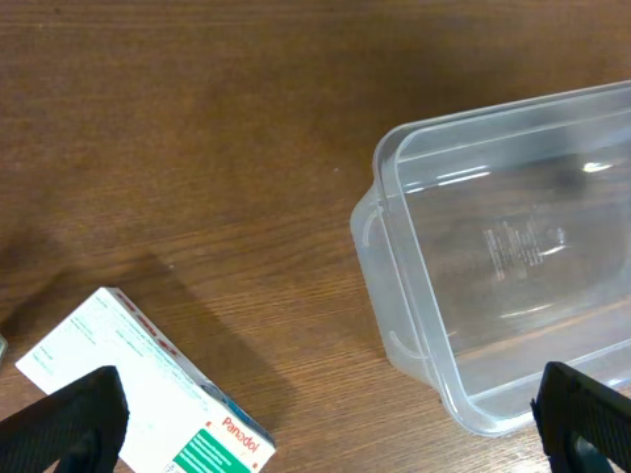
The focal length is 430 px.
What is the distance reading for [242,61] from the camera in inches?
11.14

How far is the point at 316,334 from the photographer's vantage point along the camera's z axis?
0.256 m

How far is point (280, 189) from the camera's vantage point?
0.886ft

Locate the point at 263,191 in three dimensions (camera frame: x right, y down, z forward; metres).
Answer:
(-0.032, -0.028, 0.268)

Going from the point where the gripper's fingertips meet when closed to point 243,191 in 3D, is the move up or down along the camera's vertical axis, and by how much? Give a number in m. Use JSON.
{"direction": "up", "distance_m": 0.062}

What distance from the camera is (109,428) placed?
9.1 centimetres

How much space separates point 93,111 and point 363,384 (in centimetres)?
23.0

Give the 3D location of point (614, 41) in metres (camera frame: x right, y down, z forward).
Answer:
(0.251, -0.164, 0.344)

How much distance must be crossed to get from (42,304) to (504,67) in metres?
0.345

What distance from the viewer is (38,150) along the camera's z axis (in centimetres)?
25.0

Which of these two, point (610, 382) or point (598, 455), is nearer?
point (598, 455)

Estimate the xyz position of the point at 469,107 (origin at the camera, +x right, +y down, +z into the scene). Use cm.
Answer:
(11.3, -9.5, 30.6)

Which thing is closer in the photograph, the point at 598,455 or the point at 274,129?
the point at 598,455

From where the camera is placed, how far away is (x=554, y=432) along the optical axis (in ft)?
0.282

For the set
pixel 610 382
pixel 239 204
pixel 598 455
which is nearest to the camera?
pixel 598 455

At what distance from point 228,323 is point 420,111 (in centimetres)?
19.3

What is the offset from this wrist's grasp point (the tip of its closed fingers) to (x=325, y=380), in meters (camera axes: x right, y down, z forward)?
(0.002, 0.051, 0.157)

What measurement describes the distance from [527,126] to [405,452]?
0.651ft

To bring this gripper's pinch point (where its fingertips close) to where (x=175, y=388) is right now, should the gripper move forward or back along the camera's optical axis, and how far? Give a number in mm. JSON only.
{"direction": "forward", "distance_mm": 114}

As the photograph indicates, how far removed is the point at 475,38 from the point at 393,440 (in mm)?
291

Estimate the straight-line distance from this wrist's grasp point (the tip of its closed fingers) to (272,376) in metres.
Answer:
0.162

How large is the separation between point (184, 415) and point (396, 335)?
124 mm

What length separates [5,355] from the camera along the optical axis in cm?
22.8

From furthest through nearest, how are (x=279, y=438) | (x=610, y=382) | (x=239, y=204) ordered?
(x=239, y=204) → (x=279, y=438) → (x=610, y=382)

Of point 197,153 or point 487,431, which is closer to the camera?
point 487,431

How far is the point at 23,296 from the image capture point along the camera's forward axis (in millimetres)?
234

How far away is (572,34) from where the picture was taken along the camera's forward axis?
0.337 metres
